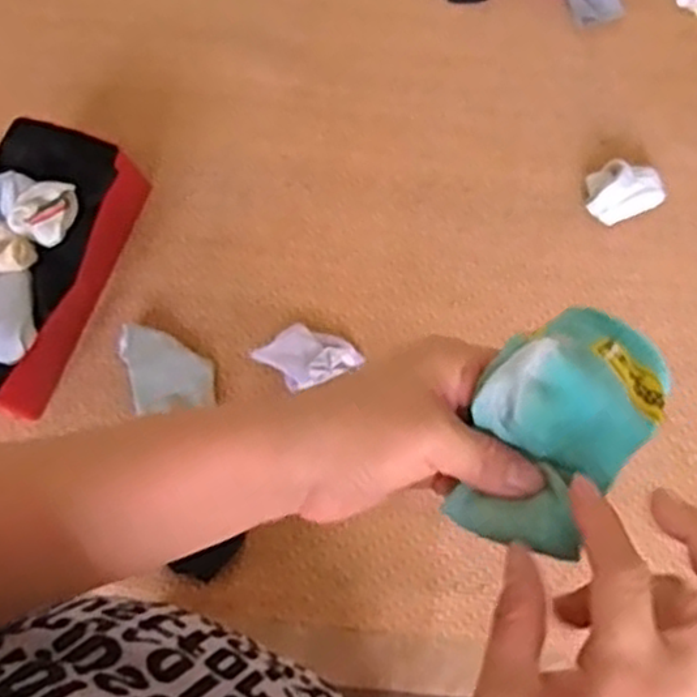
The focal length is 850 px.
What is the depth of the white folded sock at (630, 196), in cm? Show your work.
Edges: (585, 192), (666, 192)
Actual span ≈ 8.9 cm
Span in the image = 666 − 585 = 81 px
Distance = focal length × actual span ÷ span in the image = 850 × 8.9 ÷ 81 = 93.4 cm
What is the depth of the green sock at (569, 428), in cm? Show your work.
Edges: (620, 319), (485, 539)
Actual span ≈ 11.3 cm
Span in the image = √((620 − 485)² + (539 − 319)²) = 258 px
Distance = focal length × actual span ÷ span in the image = 850 × 11.3 ÷ 258 = 37.2 cm
